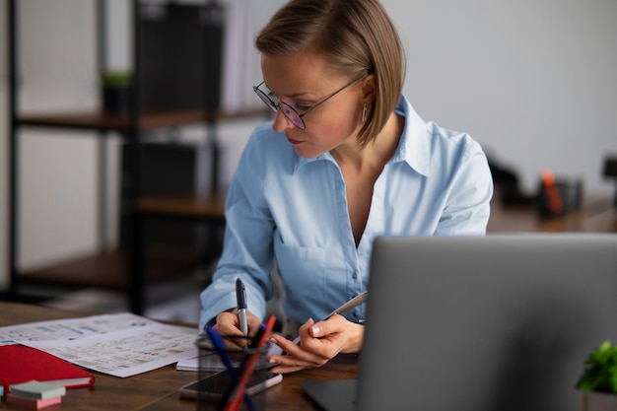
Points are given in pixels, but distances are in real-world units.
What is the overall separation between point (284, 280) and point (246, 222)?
0.48 ft

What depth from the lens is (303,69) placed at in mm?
1562

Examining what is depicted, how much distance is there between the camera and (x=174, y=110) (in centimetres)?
401

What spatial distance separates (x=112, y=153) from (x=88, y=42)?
0.61 meters

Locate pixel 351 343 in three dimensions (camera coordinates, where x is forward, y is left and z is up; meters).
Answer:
(1.41, -0.07, -0.23)

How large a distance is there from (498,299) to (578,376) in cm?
17

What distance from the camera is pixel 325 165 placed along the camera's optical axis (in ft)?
5.78

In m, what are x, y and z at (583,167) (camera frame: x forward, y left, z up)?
(4.82, -1.55, 0.22)

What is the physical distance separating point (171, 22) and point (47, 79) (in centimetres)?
93

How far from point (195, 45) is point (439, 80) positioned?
161cm

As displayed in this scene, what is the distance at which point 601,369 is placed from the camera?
1.04m

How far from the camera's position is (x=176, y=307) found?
13.1 feet

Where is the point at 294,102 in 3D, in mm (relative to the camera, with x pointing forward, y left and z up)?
(1581, 26, 189)

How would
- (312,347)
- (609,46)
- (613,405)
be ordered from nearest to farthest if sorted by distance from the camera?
1. (613,405)
2. (312,347)
3. (609,46)

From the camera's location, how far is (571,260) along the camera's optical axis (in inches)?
41.6

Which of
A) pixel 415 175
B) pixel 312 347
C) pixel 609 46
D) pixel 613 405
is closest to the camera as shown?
pixel 613 405

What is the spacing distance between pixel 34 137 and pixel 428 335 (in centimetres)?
401

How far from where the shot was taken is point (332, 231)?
5.69 ft

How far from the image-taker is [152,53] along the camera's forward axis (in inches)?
158

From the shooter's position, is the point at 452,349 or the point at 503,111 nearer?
the point at 452,349

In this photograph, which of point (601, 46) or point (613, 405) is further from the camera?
point (601, 46)

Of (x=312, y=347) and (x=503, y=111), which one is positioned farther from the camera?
(x=503, y=111)

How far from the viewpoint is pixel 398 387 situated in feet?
3.39
